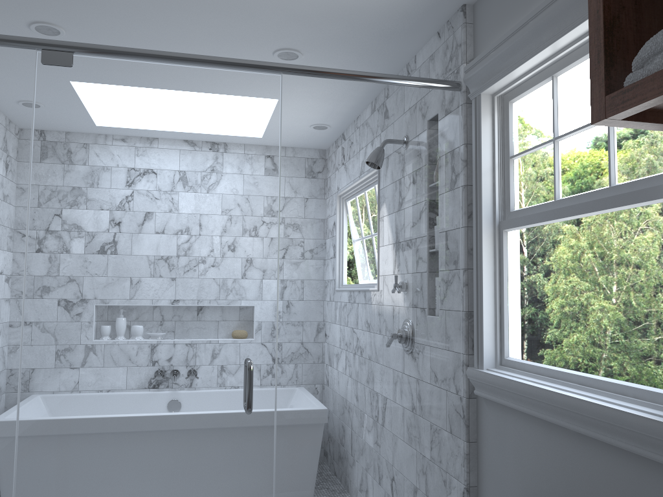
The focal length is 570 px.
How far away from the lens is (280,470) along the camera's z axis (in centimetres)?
495

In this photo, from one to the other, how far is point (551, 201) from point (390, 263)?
392 centimetres

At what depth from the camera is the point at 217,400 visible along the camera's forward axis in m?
5.65

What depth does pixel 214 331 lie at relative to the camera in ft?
20.0

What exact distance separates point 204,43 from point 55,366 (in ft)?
13.5

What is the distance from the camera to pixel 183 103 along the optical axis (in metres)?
7.05

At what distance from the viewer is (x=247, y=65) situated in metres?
2.07

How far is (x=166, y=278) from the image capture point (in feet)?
20.2

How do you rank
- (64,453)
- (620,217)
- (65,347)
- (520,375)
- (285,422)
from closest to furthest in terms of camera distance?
(520,375), (64,453), (285,422), (65,347), (620,217)

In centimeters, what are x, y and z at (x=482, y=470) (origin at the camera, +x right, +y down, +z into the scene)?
(55, 81, 210)

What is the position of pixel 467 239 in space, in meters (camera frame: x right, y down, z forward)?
(0.52, -0.03, 2.20)

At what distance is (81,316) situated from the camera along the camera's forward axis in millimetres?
5776

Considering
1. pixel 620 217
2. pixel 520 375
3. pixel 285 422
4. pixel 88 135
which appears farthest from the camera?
pixel 620 217

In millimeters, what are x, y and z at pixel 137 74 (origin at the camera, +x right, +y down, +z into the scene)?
(-2074, -1866, 6142)

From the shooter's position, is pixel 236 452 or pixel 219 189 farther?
pixel 219 189

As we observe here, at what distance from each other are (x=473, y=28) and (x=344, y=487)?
172 inches

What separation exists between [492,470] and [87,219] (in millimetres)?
5465

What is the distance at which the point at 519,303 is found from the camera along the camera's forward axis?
475 cm

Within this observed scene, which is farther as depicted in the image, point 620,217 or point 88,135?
point 620,217

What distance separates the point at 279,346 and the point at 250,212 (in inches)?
65.7

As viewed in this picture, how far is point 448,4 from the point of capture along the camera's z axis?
89.8 inches

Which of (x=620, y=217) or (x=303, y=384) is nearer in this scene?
(x=303, y=384)

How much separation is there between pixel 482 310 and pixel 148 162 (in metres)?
5.54
